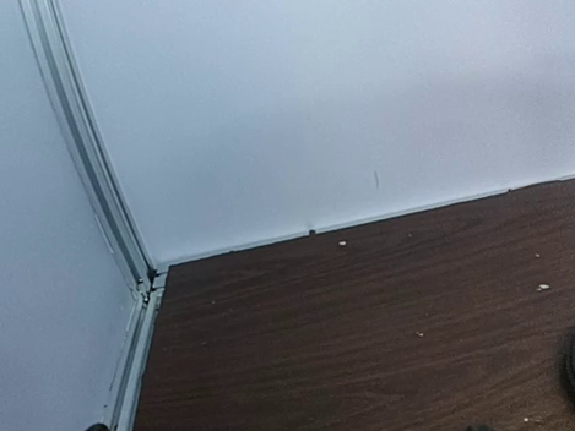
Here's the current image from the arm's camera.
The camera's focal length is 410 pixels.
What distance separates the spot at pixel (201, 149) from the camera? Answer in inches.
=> 18.0 in, roughly.
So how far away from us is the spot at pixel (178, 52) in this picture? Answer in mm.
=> 406 mm from the camera.
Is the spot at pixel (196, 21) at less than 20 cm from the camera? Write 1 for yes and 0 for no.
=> 0
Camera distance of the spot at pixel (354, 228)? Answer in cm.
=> It's 46.6 cm away.
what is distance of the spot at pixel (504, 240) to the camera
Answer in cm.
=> Depth: 38.6 cm.
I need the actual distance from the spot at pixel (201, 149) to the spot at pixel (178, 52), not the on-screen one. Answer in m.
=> 0.114 m or so.
